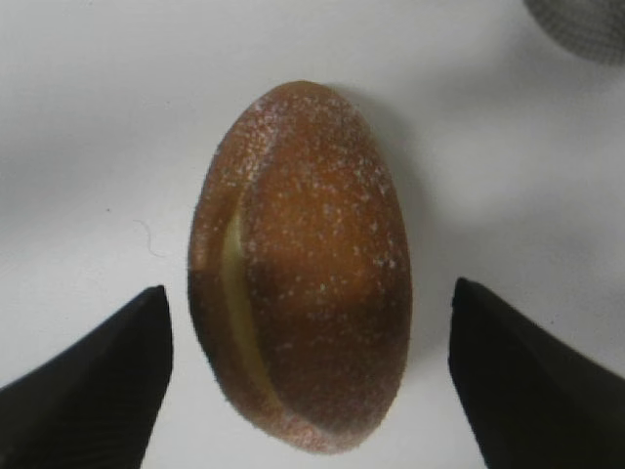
From this vantage point, how far off is point (132, 454)? Roughly is fine.
About 10 centimetres.
Which sits closer to the camera, point (5, 398) or the bun at (304, 265), in this frame?
Point (5, 398).
Under 40 centimetres from the camera, point (573, 341)? Yes or no?
Yes.
Compute the depth of point (428, 326) in camera coordinates. Roughly is fine.
About 19 centimetres.
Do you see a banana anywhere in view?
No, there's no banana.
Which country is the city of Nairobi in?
Nairobi is in Kenya.
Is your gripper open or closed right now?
My gripper looks open, with its two dark fingers spread apart.
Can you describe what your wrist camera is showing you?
I see a brown, oval bread roll with a pale split along one side, resting on a light surface. Two dark, blurry gripper fingers reach in from the lower corners, and part of a dark, rounded object shows in the upper right corner.
